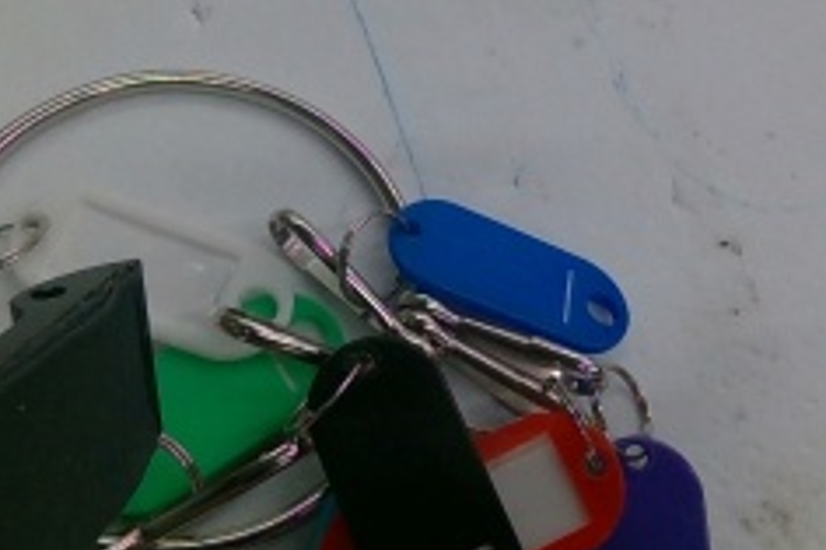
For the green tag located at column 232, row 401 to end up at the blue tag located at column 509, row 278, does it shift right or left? right
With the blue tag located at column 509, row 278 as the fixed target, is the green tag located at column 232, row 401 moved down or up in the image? up
